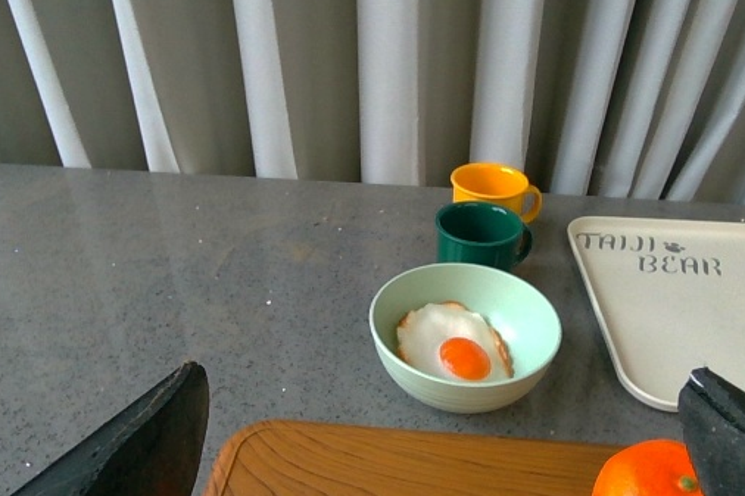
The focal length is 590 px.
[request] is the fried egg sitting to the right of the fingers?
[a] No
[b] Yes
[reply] b
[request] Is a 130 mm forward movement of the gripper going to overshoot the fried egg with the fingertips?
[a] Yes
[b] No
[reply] b
